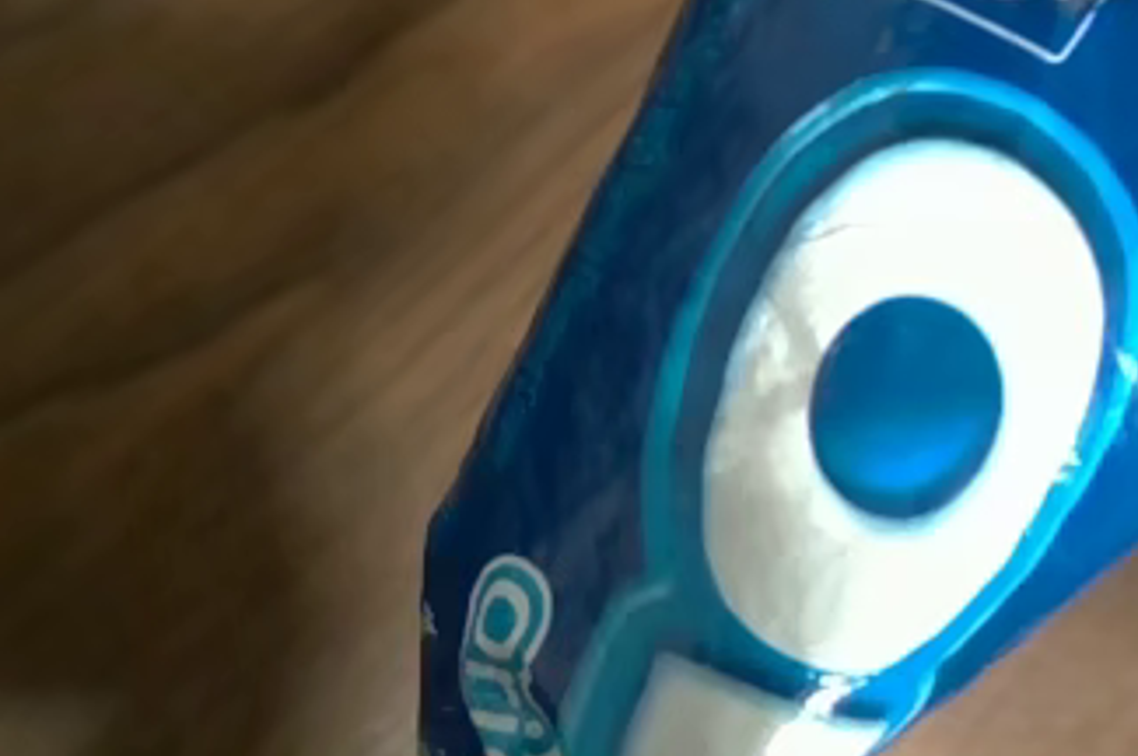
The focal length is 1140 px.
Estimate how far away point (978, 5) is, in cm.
6.0
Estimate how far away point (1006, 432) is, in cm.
6.1
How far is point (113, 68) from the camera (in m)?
0.15
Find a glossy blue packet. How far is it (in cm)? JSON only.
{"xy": [922, 404], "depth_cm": 6.1}
